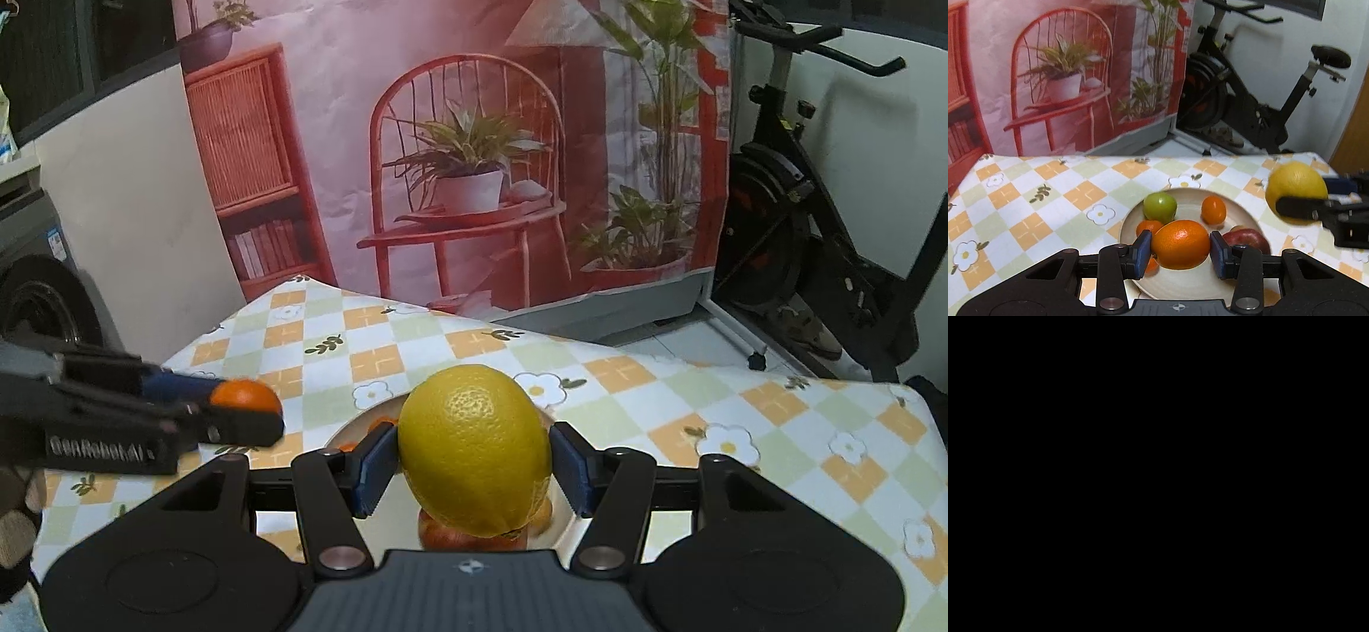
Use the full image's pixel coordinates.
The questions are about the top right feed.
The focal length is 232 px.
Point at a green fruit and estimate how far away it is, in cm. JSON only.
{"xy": [1160, 207], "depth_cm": 30.7}
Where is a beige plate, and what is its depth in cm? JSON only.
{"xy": [1245, 216], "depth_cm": 33.6}
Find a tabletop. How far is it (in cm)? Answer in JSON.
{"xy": [1030, 195], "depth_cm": 33.9}
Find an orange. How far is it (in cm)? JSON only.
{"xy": [1180, 244], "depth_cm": 13.1}
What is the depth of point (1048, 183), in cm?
37.0
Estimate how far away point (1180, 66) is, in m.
1.153
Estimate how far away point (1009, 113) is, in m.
0.562
